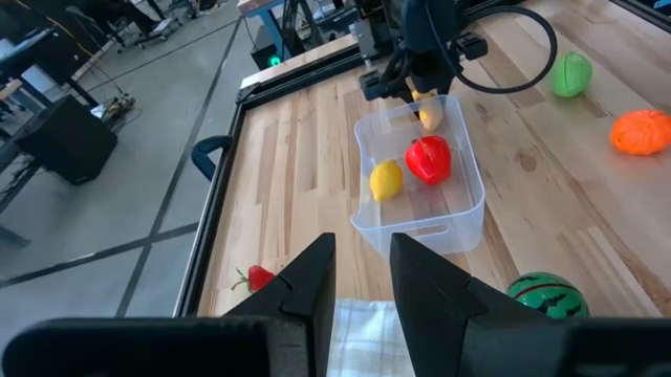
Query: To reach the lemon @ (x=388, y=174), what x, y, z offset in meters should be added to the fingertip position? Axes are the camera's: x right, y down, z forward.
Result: (0.059, -0.043, 0.360)
